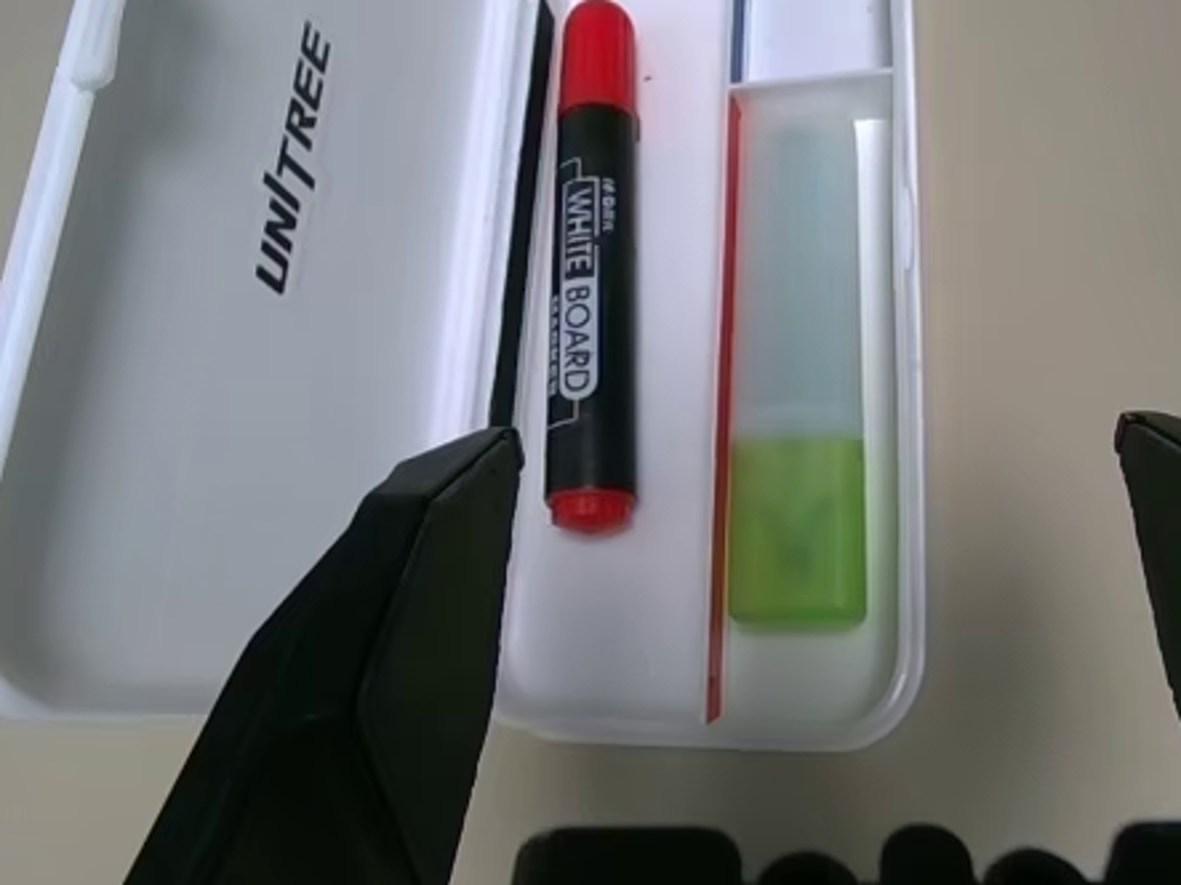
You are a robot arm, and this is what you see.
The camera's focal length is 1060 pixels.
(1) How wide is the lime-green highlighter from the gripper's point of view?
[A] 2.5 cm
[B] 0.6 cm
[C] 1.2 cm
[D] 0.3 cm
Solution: [A]
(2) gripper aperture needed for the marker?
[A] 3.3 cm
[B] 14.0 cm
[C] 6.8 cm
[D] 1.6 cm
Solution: [D]
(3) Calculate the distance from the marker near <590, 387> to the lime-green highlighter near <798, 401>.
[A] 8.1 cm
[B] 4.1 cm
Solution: [B]
